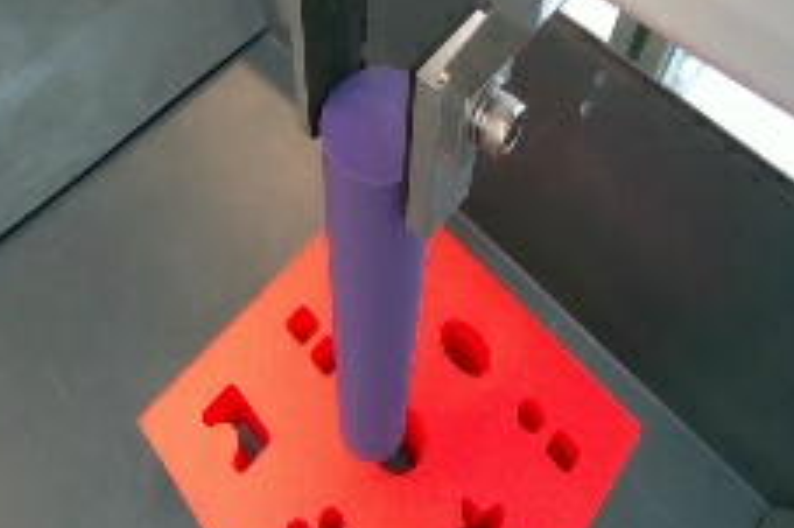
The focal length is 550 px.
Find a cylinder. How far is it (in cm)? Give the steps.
Pixel: (376, 277)
Edges: (328, 268), (426, 262)
Span in the image = √((426 − 328)² + (268 − 262)²) = 98 px
Physical span ≈ 3.1 cm
Depth = focal length × physical span ÷ span in the image = 550 × 3.1 ÷ 98 = 17.4 cm
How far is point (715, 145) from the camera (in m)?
0.298
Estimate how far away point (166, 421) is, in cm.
34.4
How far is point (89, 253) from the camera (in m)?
0.463
